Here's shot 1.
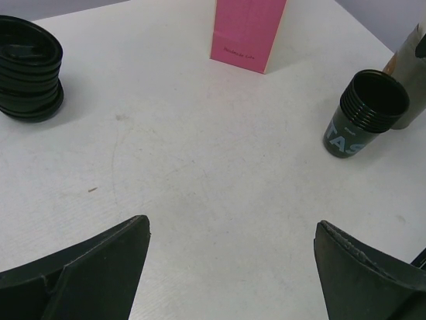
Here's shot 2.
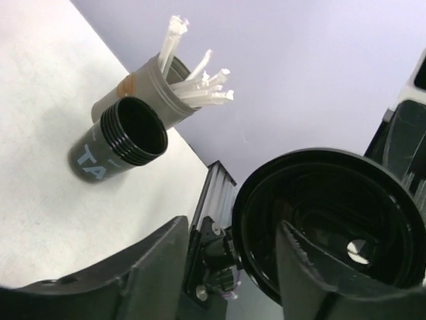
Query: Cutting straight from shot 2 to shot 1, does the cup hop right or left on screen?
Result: right
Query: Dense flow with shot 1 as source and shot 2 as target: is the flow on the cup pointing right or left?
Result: left
